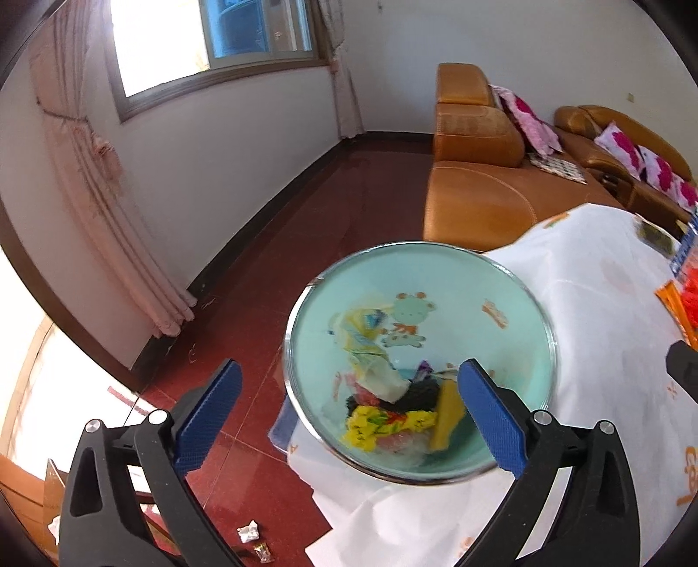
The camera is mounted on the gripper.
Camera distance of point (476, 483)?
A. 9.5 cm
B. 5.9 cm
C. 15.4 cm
C
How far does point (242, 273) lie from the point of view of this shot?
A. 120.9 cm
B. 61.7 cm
A
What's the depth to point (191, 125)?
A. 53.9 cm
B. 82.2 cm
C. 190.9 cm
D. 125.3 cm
B
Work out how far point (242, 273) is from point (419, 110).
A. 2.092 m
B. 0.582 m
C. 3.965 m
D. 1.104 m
A
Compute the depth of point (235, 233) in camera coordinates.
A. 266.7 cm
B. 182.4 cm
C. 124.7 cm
C
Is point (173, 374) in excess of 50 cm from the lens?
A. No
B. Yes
B
